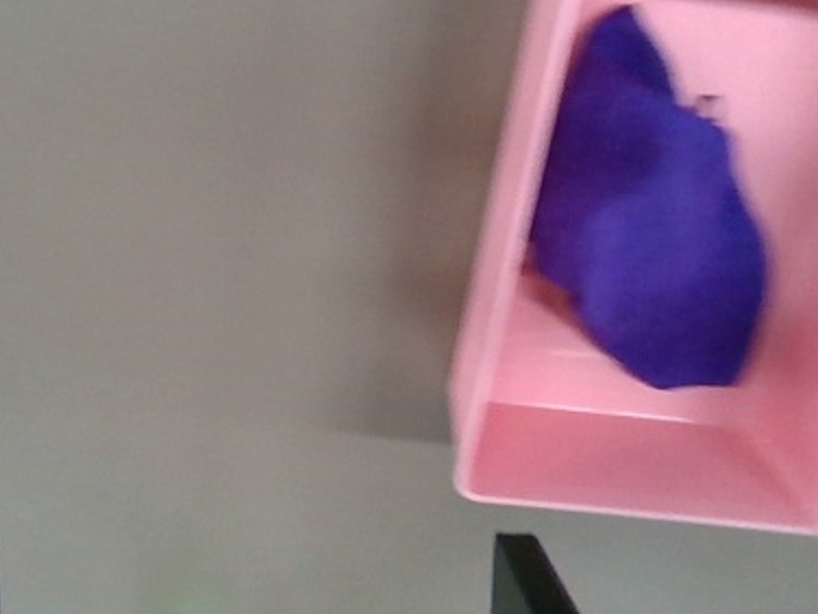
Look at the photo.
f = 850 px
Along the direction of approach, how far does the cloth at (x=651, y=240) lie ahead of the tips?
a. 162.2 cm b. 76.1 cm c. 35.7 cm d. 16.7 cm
c. 35.7 cm
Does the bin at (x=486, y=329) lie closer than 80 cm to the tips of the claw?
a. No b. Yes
b. Yes
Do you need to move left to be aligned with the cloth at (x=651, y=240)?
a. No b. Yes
a. No
